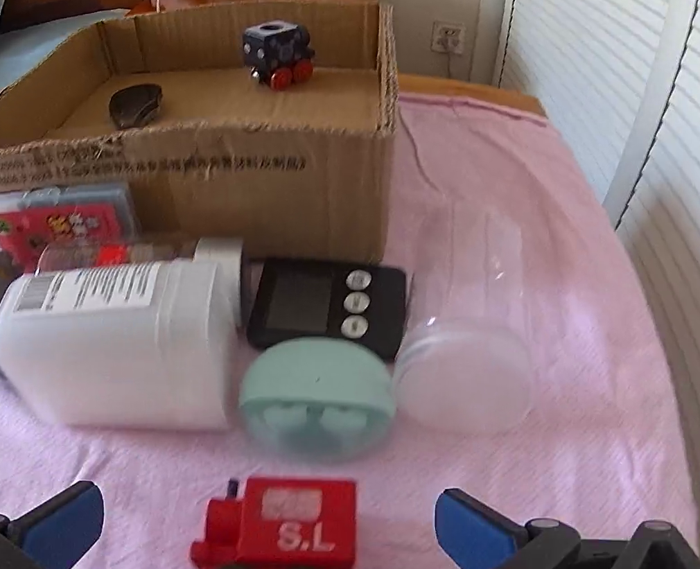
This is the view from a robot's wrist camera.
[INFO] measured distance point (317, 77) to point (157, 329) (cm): 31
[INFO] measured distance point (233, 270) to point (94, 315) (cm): 6
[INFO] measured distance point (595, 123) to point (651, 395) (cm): 66
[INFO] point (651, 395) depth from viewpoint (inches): 8
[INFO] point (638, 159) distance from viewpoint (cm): 55
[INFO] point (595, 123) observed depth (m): 0.74
